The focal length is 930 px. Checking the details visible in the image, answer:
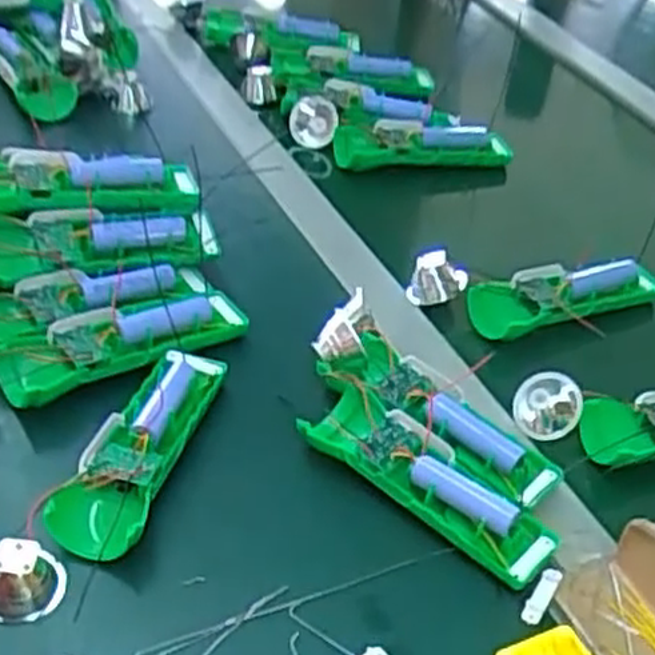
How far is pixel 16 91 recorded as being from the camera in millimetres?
947

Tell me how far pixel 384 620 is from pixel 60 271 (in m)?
0.34

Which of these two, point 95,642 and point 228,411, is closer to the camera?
point 95,642

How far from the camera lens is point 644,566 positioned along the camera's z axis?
499 mm

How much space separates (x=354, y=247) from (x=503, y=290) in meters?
0.14

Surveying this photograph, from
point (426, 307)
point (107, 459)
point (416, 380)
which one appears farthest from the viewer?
point (426, 307)

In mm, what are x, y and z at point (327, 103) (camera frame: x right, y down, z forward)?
(0, -213, 939)

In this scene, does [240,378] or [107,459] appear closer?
[107,459]

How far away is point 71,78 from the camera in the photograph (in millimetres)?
952

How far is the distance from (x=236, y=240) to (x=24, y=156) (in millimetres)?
170

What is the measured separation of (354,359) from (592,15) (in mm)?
969

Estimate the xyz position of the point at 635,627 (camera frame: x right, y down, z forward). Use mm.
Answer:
(166, 162, 487)

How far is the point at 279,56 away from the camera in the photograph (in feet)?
3.48

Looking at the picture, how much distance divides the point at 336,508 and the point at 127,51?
639mm

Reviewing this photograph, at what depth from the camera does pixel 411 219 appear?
0.96 metres

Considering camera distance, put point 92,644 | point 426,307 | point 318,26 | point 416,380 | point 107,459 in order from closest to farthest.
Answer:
point 92,644 → point 107,459 → point 416,380 → point 426,307 → point 318,26

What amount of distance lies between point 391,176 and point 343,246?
14.6 centimetres

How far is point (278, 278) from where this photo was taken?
2.335ft

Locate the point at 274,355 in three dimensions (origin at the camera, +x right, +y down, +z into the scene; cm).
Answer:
(-3.6, 2.0, 63.6)

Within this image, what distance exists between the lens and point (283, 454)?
1.913 feet

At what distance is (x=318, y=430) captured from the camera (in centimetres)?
57.8

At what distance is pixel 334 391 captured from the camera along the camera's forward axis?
0.61 metres

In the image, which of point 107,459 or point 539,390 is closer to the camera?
point 107,459
